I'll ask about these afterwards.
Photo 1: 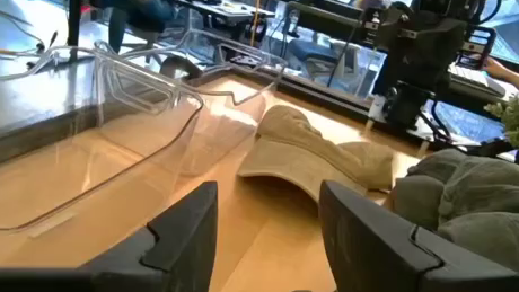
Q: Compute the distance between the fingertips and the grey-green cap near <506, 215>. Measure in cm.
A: roughly 29.7 centimeters
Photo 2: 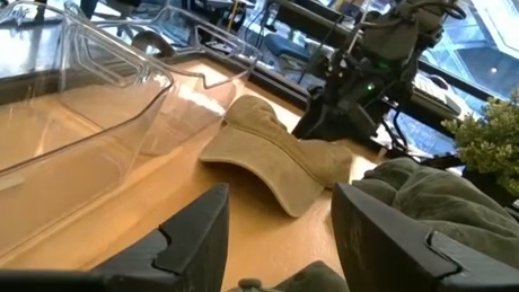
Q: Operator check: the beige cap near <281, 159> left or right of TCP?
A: right
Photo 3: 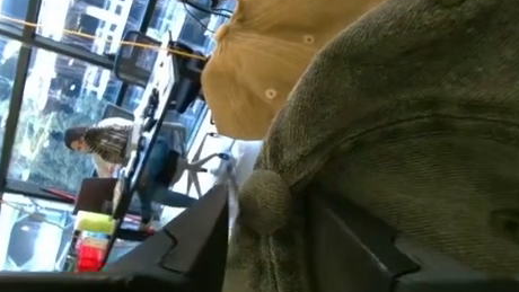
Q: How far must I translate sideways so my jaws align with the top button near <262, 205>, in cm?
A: left 0.4 centimeters
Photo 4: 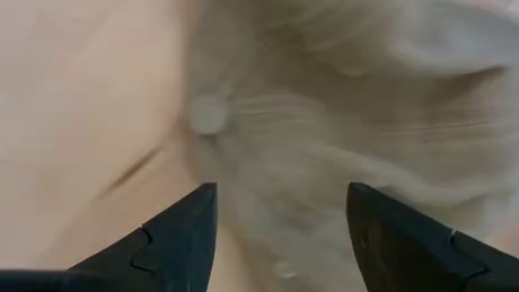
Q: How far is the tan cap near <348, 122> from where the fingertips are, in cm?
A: roughly 8.1 centimeters
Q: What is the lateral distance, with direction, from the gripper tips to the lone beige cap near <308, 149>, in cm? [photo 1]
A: right 7.3 centimeters
